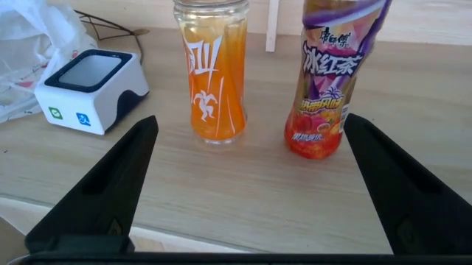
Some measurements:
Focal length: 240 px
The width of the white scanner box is fifteen centimetres.
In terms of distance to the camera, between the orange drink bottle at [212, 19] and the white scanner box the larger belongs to the white scanner box.
